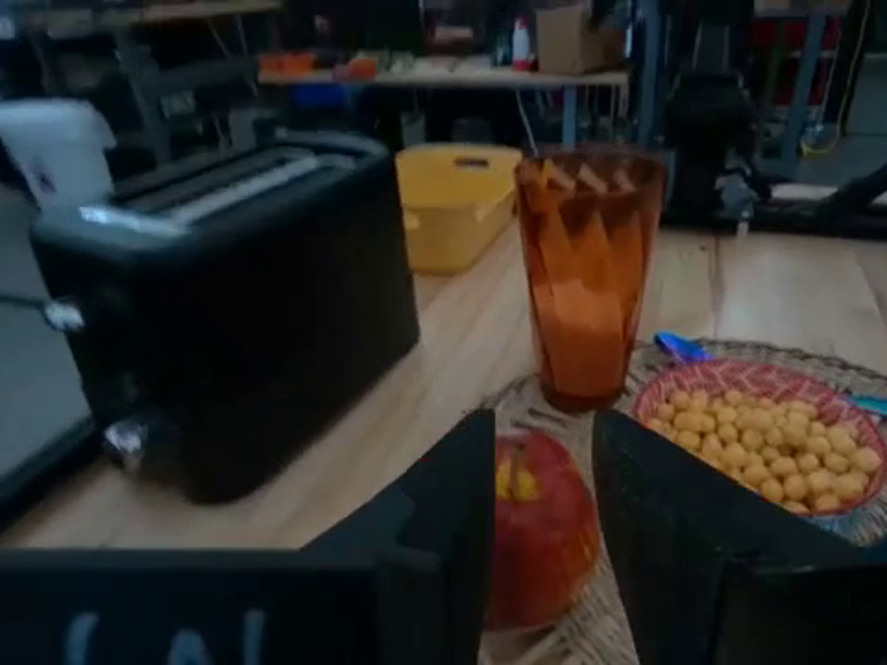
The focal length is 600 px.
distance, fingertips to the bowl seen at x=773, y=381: 28.3 cm
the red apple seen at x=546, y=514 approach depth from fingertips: 9.1 cm
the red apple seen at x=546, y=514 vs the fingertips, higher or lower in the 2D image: lower
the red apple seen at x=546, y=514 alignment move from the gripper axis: right by 0.7 cm, down by 8.2 cm
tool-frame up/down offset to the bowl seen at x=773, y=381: down by 8.7 cm
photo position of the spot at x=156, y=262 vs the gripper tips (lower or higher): higher
